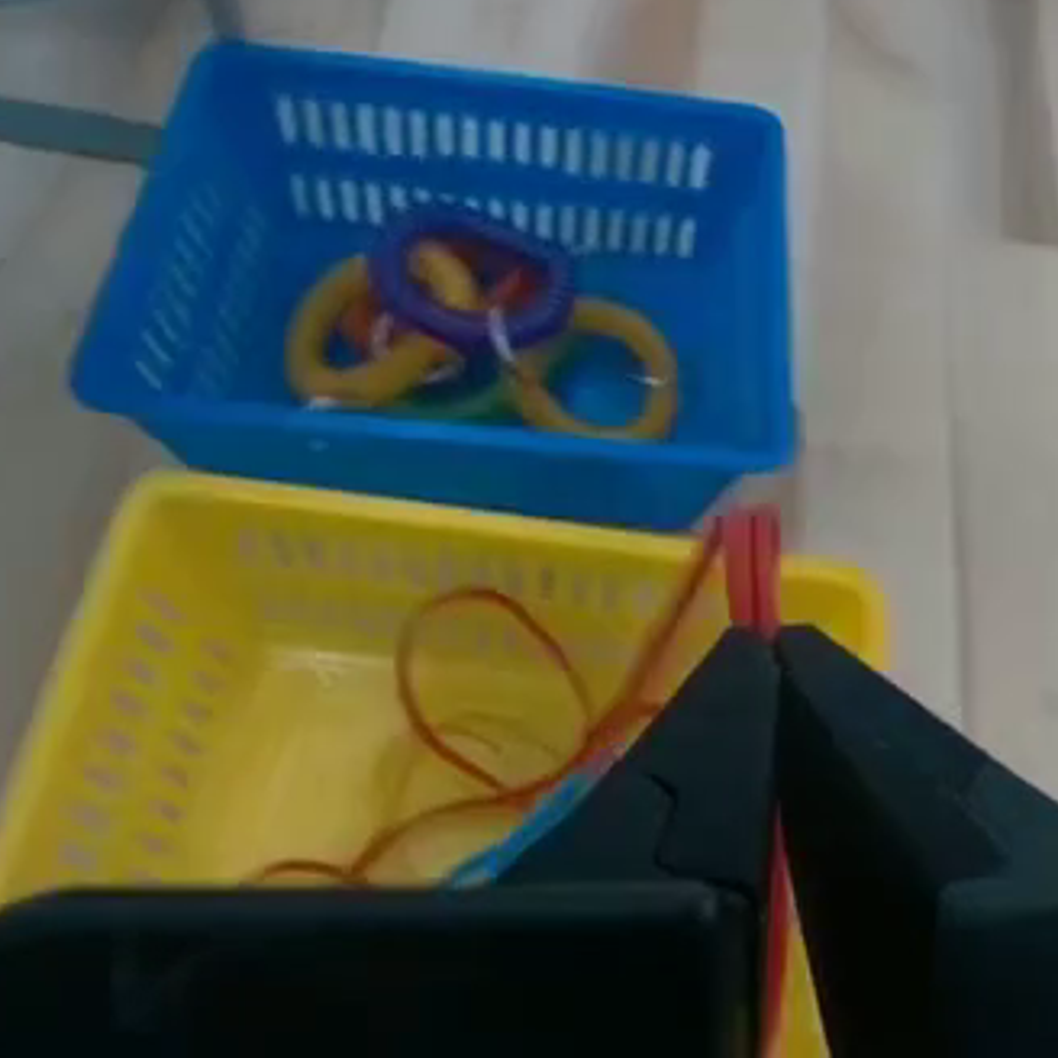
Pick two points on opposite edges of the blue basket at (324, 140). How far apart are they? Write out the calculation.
Real size ≈ 15.3 cm
Edges: (121, 245), (790, 328)
Apparent size = √((790 - 121)² + (328 - 245)²) = 674 px
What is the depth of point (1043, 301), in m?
0.341
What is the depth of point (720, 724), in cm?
8.0
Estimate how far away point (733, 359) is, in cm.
27.3
